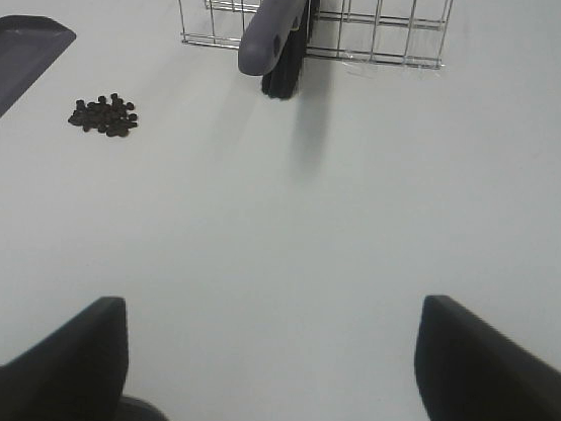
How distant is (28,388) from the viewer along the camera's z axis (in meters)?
0.078

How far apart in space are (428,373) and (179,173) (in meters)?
0.385

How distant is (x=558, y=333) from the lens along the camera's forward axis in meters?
0.370

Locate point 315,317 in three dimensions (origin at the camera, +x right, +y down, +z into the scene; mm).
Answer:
(26, 79, 379)

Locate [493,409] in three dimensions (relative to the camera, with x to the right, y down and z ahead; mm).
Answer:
(36, 34, 88)

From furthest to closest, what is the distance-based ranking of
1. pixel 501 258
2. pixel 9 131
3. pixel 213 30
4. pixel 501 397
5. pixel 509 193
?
pixel 213 30 > pixel 9 131 > pixel 509 193 > pixel 501 258 > pixel 501 397

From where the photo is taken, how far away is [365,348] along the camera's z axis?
36.4cm

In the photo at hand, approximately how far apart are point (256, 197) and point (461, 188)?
0.182 m

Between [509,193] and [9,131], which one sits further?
[9,131]

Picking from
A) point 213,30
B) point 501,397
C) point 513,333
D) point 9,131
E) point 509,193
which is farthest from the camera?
point 213,30

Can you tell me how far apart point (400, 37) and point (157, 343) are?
44.6cm

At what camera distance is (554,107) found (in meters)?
0.522

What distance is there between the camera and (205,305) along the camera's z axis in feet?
1.267

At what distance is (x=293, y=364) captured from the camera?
35.7 centimetres

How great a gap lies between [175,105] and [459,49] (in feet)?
1.083

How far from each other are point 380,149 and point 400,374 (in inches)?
8.62

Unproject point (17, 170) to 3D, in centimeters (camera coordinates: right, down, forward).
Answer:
(-24.7, -3.8, 47.5)

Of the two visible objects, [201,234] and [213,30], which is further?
[213,30]

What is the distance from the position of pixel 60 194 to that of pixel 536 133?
0.453 m

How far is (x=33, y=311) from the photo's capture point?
385 millimetres

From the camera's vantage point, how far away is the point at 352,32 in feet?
1.998

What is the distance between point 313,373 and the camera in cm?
35.3

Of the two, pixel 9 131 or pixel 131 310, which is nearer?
pixel 131 310
